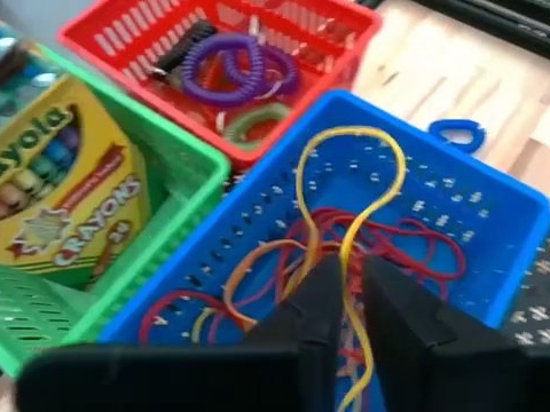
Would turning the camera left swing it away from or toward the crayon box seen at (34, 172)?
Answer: Toward
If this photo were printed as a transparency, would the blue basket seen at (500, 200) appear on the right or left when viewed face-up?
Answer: Right
